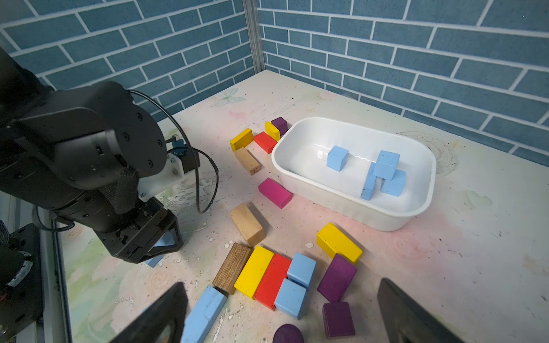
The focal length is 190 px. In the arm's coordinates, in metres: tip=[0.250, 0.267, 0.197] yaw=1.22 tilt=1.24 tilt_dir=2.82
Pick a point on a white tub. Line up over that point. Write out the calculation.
White tub: pixel (300, 163)
Where the gripper would land: (290, 333)
Offset right in the image ≈ 0.030 m
Offset up in the image ≈ 0.281 m
Image right, in the arm's axes = (cos(yaw), sin(yaw)) = (cos(1.22), sin(1.22)) = (0.344, 0.939)
Image up, in the arm's axes = (-sin(yaw), cos(yaw)) = (-0.939, 0.344)
Move = offset right × image right + offset up × image up = 0.030 × (0.344, 0.939) + 0.281 × (-0.939, 0.344) = (-0.254, 0.125) m
Goal = tip + move = (0.250, 0.267) + (-0.254, 0.125) = (-0.004, 0.392) m
Distance to move = √((-0.254)² + 0.125²) = 0.283 m
Lined up before the move (within 0.02 m)? 0.283 ≥ 0.02, so no
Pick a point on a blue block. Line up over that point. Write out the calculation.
Blue block: pixel (302, 266)
Where the gripper would land: (290, 333)
Offset right in the image ≈ 0.017 m
Offset up in the image ≈ 0.070 m
Image right, in the arm's axes = (cos(yaw), sin(yaw)) = (cos(1.22), sin(1.22)) = (0.344, 0.939)
Image up, in the arm's axes = (-sin(yaw), cos(yaw)) = (-0.939, 0.344)
Move = offset right × image right + offset up × image up = 0.017 × (0.344, 0.939) + 0.070 × (-0.939, 0.344) = (-0.060, 0.040) m
Goal = tip + move = (0.250, 0.267) + (-0.060, 0.040) = (0.190, 0.307) m
Distance to move = √((-0.060)² + 0.040²) = 0.072 m
Lined up before the move (within 0.02 m)? 0.072 ≥ 0.02, so no
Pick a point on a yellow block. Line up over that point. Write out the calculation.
Yellow block: pixel (332, 239)
Where the gripper would land: (290, 333)
Offset right in the image ≈ 0.063 m
Offset up in the image ≈ 0.103 m
Image right, in the arm's axes = (cos(yaw), sin(yaw)) = (cos(1.22), sin(1.22)) = (0.344, 0.939)
Image up, in the arm's axes = (-sin(yaw), cos(yaw)) = (-0.939, 0.344)
Move = offset right × image right + offset up × image up = 0.063 × (0.344, 0.939) + 0.103 × (-0.939, 0.344) = (-0.075, 0.095) m
Goal = tip + move = (0.250, 0.267) + (-0.075, 0.095) = (0.175, 0.362) m
Distance to move = √((-0.075)² + 0.095²) = 0.121 m
Lined up before the move (within 0.02 m)? 0.121 ≥ 0.02, so no
